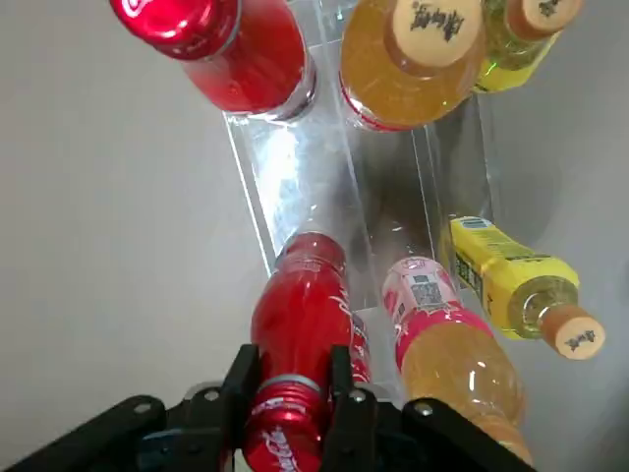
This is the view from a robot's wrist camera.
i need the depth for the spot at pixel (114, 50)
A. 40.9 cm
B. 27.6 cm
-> A. 40.9 cm
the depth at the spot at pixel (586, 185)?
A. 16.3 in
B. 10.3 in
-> A. 16.3 in
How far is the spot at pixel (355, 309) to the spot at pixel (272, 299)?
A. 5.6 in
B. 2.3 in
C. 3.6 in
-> A. 5.6 in
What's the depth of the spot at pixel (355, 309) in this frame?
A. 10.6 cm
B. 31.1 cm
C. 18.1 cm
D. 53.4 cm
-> B. 31.1 cm
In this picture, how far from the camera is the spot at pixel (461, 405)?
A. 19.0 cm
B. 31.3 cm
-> A. 19.0 cm
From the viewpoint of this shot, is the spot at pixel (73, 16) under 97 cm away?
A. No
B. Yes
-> B. Yes
